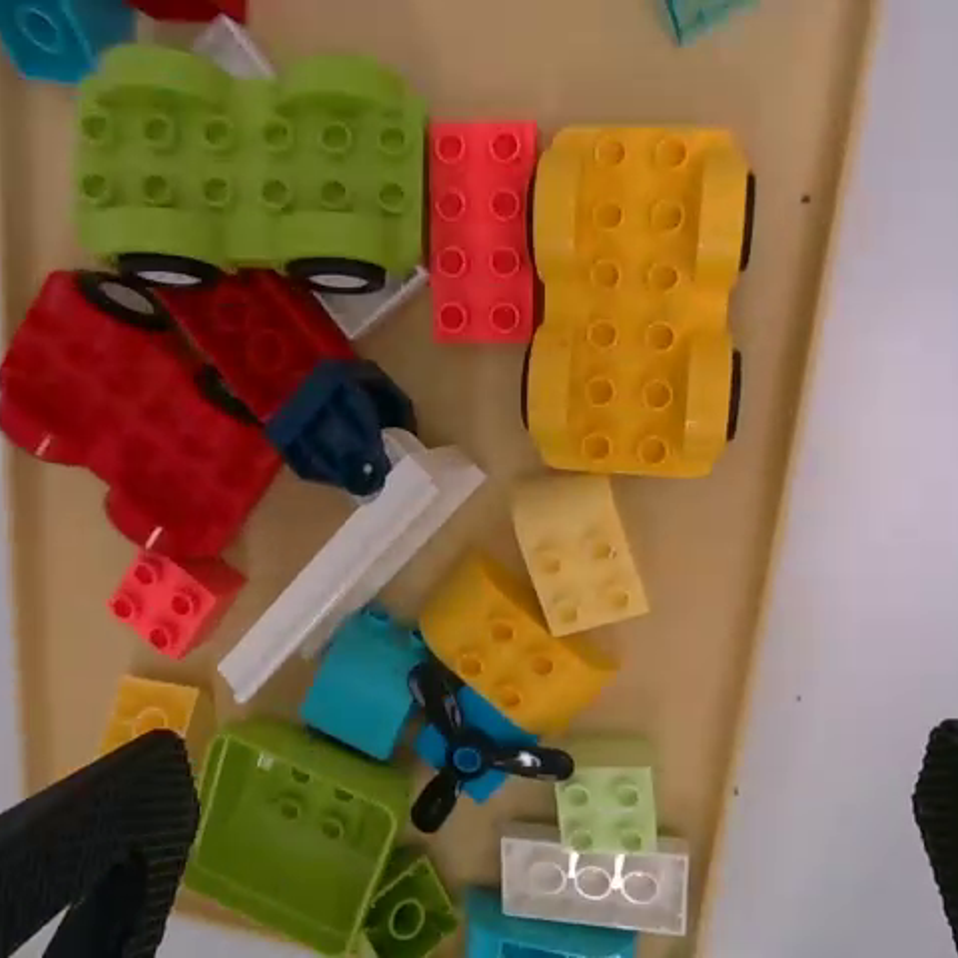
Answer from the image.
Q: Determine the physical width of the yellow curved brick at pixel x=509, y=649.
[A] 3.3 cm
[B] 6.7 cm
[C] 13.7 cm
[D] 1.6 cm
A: A
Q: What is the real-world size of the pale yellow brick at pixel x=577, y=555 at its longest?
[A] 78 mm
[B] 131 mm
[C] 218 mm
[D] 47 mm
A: D
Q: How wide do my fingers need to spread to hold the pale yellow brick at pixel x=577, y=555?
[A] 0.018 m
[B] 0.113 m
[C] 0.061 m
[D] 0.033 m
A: D
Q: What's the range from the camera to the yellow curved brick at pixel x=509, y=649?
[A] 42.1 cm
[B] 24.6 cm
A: B
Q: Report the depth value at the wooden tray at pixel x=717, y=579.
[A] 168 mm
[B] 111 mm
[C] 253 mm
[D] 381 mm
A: C
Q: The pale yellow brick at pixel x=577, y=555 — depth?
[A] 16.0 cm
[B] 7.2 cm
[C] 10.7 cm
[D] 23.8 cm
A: D
